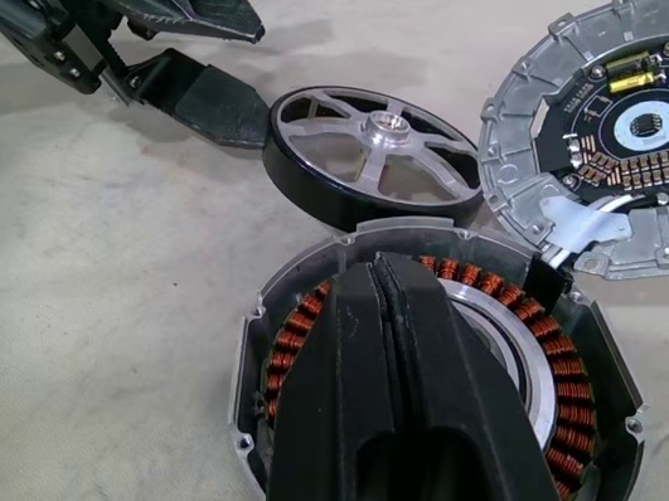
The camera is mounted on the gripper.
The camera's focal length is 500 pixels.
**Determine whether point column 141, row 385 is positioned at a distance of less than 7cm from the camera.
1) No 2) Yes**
1

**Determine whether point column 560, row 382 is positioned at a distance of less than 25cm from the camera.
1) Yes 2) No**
1

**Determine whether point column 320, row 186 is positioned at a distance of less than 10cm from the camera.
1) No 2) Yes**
1

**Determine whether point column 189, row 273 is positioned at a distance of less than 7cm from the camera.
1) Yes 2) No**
2

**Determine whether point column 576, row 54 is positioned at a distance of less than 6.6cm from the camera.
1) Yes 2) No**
2

